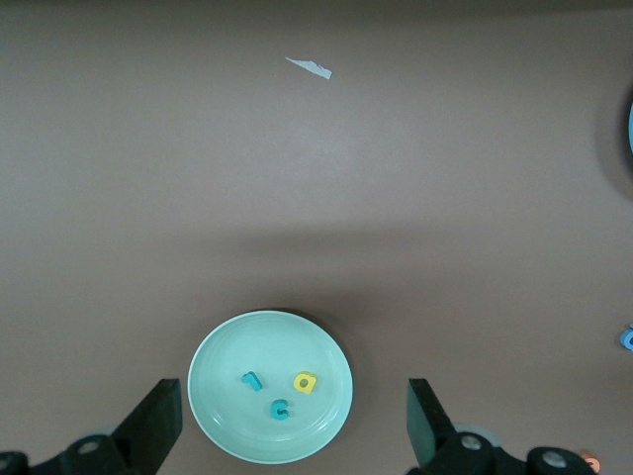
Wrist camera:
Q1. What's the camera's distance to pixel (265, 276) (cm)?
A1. 46.5 cm

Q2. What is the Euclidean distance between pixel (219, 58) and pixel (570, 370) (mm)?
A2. 569 mm

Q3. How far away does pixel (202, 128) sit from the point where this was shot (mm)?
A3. 440 mm

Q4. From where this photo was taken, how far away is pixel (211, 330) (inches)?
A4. 18.7 in

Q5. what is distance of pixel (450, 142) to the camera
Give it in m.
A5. 0.442 m

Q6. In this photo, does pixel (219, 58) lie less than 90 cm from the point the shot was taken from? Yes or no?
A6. yes

